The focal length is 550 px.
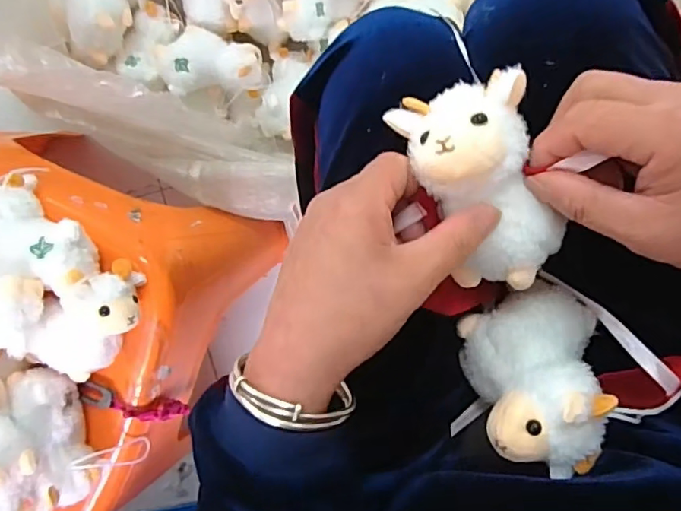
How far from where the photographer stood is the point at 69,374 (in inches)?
18.48

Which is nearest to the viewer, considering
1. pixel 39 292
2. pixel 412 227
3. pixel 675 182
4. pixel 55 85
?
pixel 675 182

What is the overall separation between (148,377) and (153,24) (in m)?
0.443

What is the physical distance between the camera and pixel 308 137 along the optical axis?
37.5cm

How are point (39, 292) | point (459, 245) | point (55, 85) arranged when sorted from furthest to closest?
point (55, 85)
point (39, 292)
point (459, 245)

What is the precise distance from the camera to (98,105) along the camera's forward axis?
0.581 m

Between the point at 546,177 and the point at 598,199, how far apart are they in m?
0.027

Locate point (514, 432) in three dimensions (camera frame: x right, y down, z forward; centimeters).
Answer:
(9.3, 9.4, 29.1)

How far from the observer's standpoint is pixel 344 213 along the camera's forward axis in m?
0.265

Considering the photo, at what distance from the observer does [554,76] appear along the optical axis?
304 millimetres

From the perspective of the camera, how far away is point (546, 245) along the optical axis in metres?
0.287

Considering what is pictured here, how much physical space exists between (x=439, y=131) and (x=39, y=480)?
441 mm

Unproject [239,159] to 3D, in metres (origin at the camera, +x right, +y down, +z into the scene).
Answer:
(-0.120, -0.114, 0.647)

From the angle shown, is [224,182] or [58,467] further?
[224,182]

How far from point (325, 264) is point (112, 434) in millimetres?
389

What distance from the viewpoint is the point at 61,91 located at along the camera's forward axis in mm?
541

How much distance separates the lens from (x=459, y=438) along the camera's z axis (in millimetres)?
344

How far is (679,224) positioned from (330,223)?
0.513 ft

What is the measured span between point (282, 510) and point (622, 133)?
0.246 m

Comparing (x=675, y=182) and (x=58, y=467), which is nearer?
(x=675, y=182)

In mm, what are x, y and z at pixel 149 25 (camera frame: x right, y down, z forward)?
(-239, -288, 684)

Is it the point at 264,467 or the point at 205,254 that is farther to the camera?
the point at 205,254

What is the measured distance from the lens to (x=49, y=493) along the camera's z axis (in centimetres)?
46.5
